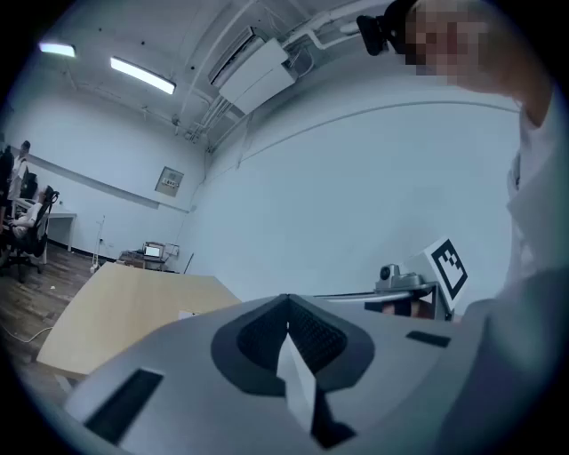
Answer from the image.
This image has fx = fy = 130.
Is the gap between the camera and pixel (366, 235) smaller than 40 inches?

yep

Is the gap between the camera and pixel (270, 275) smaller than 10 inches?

nope

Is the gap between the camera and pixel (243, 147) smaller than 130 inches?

yep

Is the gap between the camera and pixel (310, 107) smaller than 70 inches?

yep

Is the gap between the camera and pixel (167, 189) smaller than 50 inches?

nope

